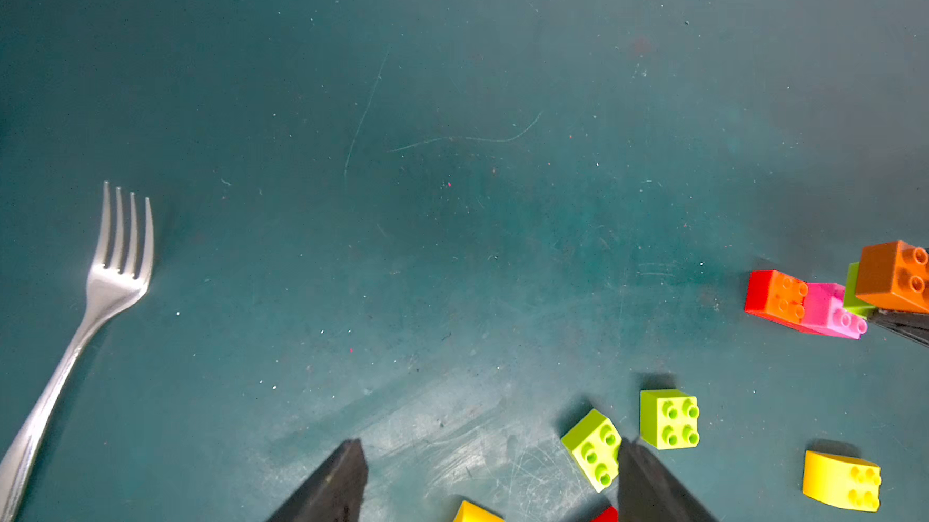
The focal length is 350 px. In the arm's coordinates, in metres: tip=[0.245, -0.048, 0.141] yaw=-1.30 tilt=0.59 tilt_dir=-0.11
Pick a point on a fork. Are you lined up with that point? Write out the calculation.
Fork: pixel (115, 286)
Spot straight below the gripper: (444, 368)
Offset right in the image ≈ -0.172 m
Offset up in the image ≈ 0.048 m
Image right, in the arm's axes = (cos(yaw), sin(yaw)) = (cos(-1.30), sin(-1.30)) = (0.267, -0.964)
Image up, in the arm's axes = (-sin(yaw), cos(yaw)) = (0.964, 0.267)
Move = offset right × image right + offset up × image up = -0.172 × (0.267, -0.964) + 0.048 × (0.964, 0.267) = (0.000, 0.179) m
Goal = tip + move = (0.245, -0.048) + (0.000, 0.179) = (0.245, 0.131) m
Distance to move = √(0.000² + 0.179²) = 0.179 m
Lined up (within 0.02 m)? 0.179 ≥ 0.02, so no
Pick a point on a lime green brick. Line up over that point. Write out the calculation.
Lime green brick: pixel (592, 440)
Spot straight below the gripper: (444, 368)
Offset right in the image ≈ 0.093 m
Offset up in the image ≈ -0.045 m
Image right, in the arm's axes = (cos(yaw), sin(yaw)) = (cos(-1.30), sin(-1.30)) = (0.267, -0.964)
Image up, in the arm's axes = (-sin(yaw), cos(yaw)) = (0.964, 0.267)
Move = offset right × image right + offset up × image up = 0.093 × (0.267, -0.964) + (-0.045) × (0.964, 0.267) = (-0.019, -0.102) m
Goal = tip + move = (0.245, -0.048) + (-0.019, -0.102) = (0.226, -0.150) m
Distance to move = √((-0.019)² + (-0.102)²) = 0.104 m
Lined up to begin with (within 0.02 m)? 0.104 ≥ 0.02, so no
